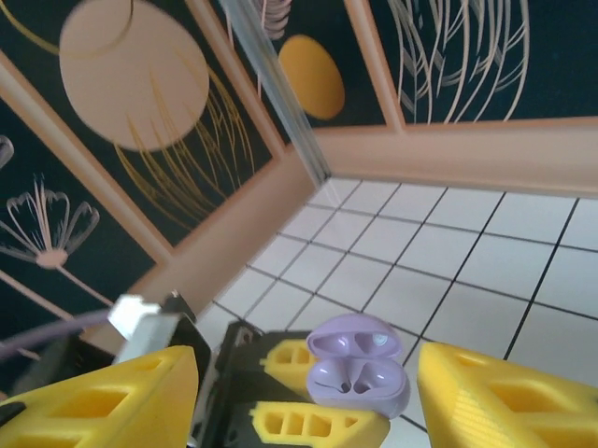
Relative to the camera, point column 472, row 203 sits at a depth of 0.62 m.
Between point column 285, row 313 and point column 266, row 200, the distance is 0.33 m.
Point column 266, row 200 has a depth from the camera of 0.87 m.
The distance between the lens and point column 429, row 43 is 0.56 m.
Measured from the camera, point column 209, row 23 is 0.72 m away.
